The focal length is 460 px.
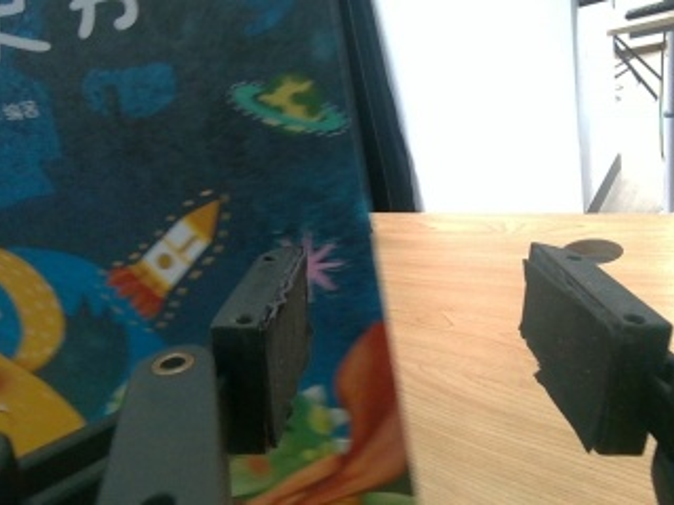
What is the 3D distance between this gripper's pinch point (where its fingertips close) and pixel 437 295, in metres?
0.28

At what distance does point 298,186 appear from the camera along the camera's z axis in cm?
13.5

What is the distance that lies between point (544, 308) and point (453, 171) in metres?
1.71

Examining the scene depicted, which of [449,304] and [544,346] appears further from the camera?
[449,304]

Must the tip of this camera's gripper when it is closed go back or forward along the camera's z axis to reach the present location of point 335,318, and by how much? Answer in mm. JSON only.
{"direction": "forward", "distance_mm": 32}

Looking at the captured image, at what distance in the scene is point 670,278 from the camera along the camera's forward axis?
1.033 feet

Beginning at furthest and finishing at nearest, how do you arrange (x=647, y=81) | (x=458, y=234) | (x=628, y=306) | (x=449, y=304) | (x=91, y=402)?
(x=647, y=81)
(x=458, y=234)
(x=449, y=304)
(x=91, y=402)
(x=628, y=306)

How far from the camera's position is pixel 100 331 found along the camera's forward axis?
0.15 meters

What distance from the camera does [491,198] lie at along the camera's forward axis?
66.60 inches

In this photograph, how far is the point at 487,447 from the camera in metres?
0.23

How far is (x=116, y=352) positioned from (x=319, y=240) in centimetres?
7.7

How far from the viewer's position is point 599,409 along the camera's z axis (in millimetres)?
68

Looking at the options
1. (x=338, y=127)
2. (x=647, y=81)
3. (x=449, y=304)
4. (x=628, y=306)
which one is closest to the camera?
(x=628, y=306)

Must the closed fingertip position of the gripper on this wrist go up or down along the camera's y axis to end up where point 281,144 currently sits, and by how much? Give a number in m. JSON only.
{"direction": "up", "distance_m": 0.037}

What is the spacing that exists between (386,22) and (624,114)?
158.7 centimetres

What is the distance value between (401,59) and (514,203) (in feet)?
2.20

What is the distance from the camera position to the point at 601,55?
1.62 meters

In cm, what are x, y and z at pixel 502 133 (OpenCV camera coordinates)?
(59.7, -43.0, 160.2)

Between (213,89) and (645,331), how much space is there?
0.12 meters

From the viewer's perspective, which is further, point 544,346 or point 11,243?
point 11,243

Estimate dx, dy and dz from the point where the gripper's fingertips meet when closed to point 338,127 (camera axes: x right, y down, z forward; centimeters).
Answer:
(-1.9, -4.2, 1.9)

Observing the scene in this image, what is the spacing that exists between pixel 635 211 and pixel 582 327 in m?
2.08

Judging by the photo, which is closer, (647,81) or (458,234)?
(458,234)

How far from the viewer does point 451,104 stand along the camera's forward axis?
5.322ft

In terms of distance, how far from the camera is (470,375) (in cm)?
28.4

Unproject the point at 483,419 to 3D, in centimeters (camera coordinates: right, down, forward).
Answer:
(8.2, 9.4, 24.9)

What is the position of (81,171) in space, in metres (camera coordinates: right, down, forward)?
(-0.075, -0.024, 0.141)
